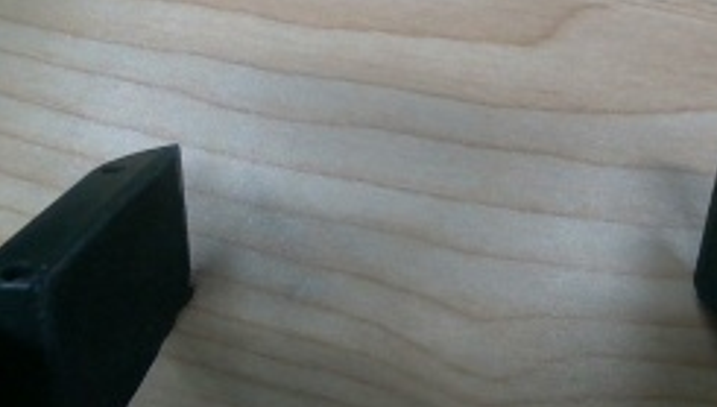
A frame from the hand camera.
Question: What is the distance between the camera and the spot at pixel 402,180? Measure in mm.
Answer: 108 mm from the camera.

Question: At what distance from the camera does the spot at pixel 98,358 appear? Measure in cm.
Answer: Somewhere near 6.8 cm.

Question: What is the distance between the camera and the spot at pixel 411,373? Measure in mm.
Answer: Approximately 96 mm.

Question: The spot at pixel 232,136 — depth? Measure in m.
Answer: I'd estimate 0.113 m.

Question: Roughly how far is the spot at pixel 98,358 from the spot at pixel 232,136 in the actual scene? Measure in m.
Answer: It's about 0.054 m.

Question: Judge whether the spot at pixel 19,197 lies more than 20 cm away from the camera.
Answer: No

